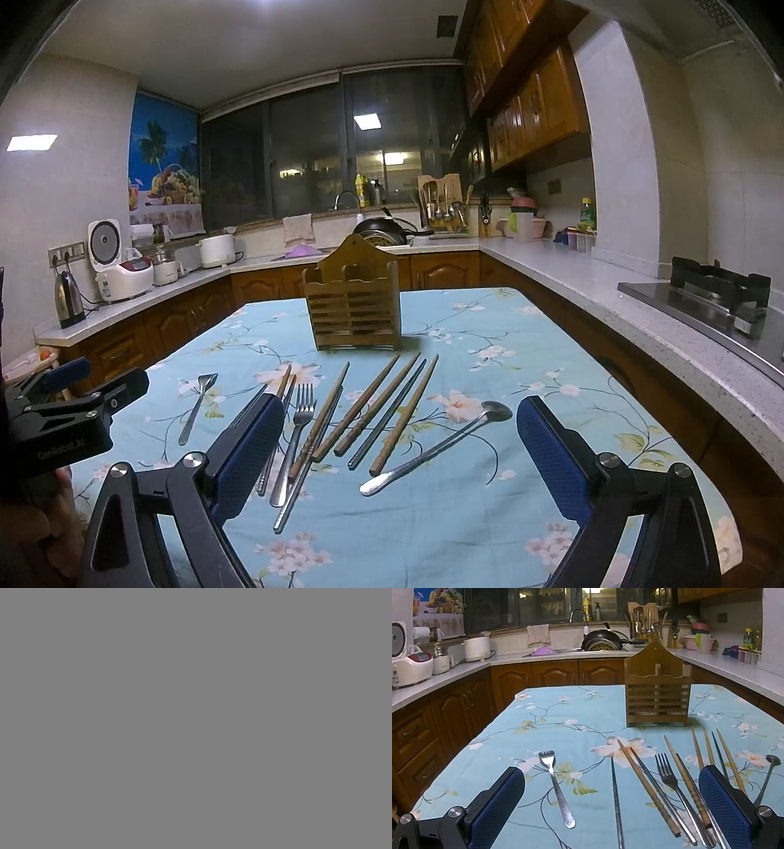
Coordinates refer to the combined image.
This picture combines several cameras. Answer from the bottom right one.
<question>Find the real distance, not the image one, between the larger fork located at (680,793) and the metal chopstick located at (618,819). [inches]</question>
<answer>3.7in</answer>
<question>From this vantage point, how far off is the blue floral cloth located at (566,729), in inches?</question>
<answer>18.3in</answer>
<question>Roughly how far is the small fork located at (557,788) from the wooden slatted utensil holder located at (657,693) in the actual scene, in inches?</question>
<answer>11.1in</answer>
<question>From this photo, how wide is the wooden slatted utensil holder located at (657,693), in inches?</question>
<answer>5.8in</answer>
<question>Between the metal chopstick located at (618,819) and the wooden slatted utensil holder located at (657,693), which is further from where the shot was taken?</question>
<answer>the wooden slatted utensil holder</answer>
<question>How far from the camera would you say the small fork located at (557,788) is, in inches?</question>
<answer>11.1in</answer>
